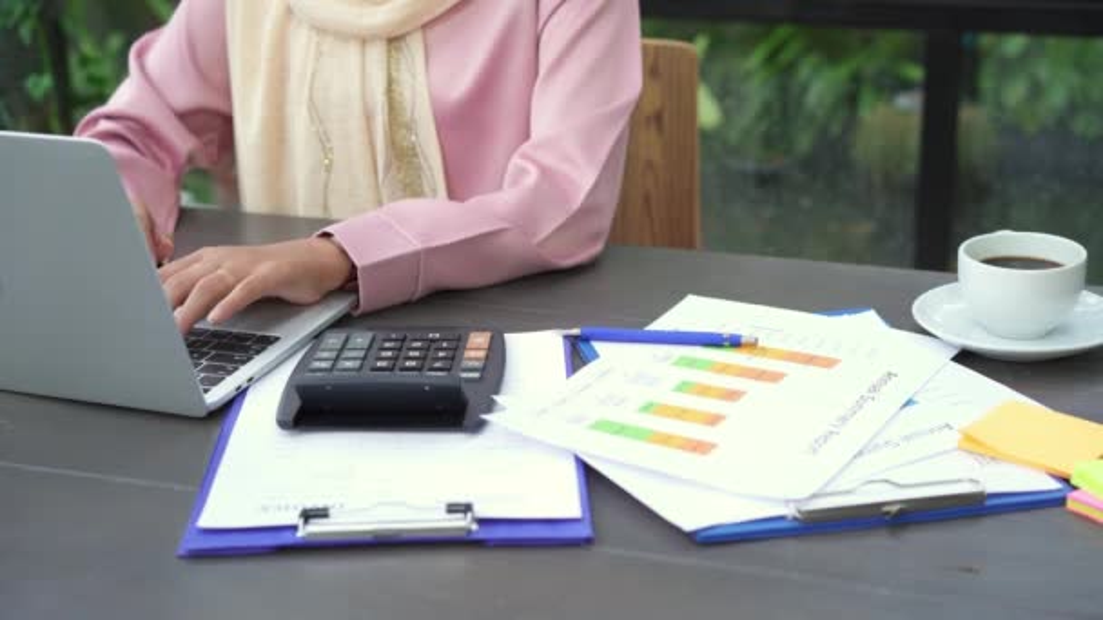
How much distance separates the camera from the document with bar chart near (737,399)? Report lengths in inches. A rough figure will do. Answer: 50
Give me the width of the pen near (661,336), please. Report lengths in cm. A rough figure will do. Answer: 1
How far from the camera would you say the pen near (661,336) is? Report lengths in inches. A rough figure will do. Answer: 54
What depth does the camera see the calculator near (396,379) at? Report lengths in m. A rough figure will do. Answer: 1.26
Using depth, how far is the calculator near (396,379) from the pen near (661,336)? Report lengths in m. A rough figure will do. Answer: 0.21
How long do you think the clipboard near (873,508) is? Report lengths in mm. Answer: 291
